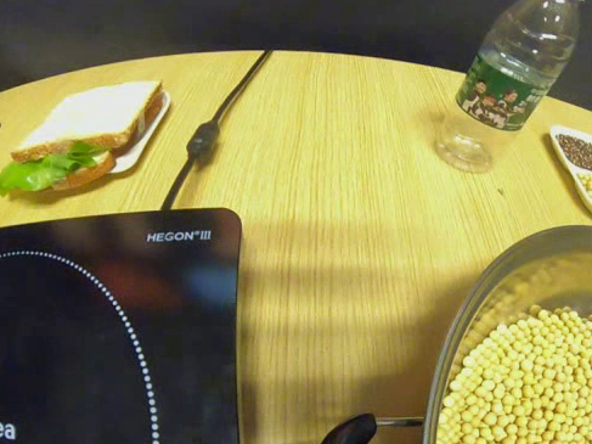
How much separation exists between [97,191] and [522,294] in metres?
0.311

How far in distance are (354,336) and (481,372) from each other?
0.254ft

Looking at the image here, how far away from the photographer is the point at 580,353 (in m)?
0.184

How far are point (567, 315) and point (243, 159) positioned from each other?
0.268 m

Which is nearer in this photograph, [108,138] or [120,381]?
[120,381]

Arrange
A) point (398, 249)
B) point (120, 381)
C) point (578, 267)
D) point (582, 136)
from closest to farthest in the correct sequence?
1. point (120, 381)
2. point (578, 267)
3. point (398, 249)
4. point (582, 136)

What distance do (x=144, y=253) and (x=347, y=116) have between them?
239 millimetres

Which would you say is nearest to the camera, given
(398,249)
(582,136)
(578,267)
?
(578,267)

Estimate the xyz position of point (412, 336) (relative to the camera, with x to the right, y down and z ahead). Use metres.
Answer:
(0.069, 0.077, 0.214)

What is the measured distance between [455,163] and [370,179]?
0.270 ft

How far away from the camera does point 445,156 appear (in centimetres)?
31.9

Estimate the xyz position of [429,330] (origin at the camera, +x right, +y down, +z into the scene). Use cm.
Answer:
(8.1, 7.4, 21.7)

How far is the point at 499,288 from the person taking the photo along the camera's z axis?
165 millimetres

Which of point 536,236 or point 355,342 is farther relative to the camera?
point 355,342

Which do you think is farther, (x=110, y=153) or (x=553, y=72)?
(x=110, y=153)

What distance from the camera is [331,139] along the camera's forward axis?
0.327 meters

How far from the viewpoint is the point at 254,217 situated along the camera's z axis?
269 mm

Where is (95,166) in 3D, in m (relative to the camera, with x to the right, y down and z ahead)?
(-0.157, -0.058, 0.275)

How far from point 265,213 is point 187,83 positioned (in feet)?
0.718

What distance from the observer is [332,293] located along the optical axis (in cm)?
23.1

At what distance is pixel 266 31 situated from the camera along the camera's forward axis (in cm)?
43.9

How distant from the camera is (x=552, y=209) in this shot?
0.300 meters

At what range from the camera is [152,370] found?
147 mm
